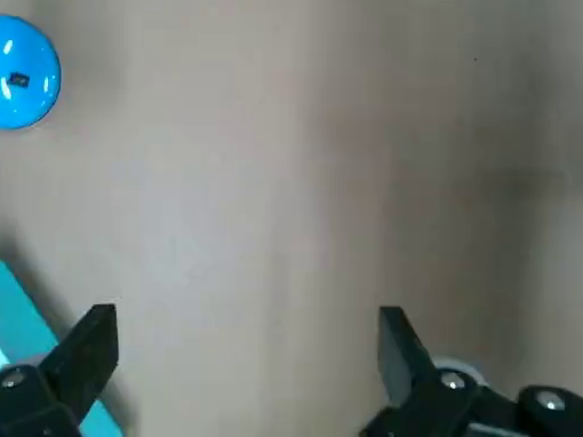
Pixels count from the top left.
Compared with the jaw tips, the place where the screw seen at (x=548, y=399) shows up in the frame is lower.
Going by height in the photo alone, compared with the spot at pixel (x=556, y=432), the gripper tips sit higher.
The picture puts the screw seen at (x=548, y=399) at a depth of 9 cm.
